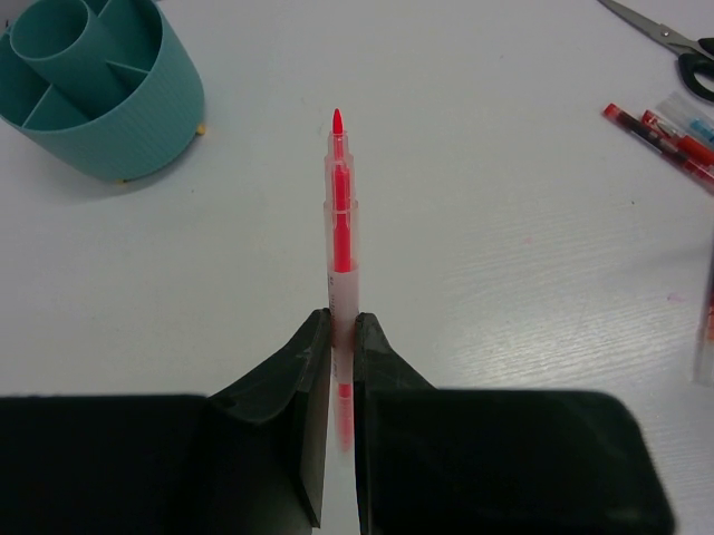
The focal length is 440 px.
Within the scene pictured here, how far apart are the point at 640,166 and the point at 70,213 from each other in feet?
1.64

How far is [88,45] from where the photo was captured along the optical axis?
0.31 m

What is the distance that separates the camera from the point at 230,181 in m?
0.39

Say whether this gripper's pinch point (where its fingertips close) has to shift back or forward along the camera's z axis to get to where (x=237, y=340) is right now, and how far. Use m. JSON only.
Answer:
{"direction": "forward", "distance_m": 0.195}

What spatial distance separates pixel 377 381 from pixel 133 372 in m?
0.33

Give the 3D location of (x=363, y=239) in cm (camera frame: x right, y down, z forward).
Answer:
(0.3, -2.8, 35.9)

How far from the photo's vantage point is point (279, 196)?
0.38 meters

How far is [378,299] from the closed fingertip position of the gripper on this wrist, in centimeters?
19.3

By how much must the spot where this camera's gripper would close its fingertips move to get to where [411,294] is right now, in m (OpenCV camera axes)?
(0.045, 0.000, 0.190)

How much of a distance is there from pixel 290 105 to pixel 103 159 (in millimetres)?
169

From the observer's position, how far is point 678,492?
10.89 inches

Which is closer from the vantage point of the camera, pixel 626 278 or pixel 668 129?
pixel 626 278

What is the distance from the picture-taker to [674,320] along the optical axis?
1.015 feet

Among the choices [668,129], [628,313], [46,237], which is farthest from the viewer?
[46,237]

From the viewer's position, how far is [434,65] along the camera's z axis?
40.5 cm

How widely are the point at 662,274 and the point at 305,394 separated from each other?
13.23 inches

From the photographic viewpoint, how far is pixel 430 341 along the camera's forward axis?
32.6 centimetres

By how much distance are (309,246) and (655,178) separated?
0.28m

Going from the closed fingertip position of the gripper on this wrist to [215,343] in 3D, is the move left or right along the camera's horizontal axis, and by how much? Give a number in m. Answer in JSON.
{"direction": "left", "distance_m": 0.109}

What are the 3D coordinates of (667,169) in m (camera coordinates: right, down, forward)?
(0.247, -0.083, 0.345)

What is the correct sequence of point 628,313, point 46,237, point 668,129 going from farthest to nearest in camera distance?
point 46,237 > point 668,129 > point 628,313

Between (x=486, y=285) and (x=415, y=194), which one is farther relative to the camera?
(x=415, y=194)

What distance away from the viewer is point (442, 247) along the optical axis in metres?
0.35

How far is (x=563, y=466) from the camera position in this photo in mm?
31

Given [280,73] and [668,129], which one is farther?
[280,73]

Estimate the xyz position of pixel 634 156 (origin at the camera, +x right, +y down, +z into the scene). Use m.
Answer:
(0.224, -0.095, 0.352)

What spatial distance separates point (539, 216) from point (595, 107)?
0.382 feet
